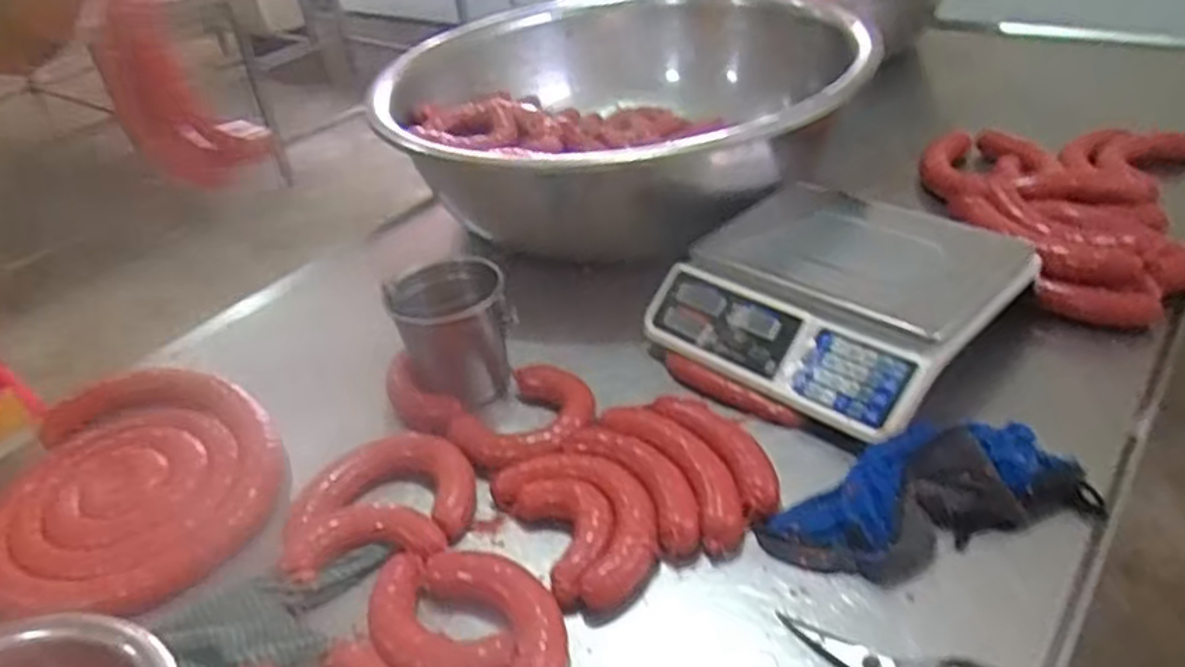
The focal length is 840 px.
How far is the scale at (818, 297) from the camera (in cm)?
95.6
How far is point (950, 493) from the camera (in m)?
0.73
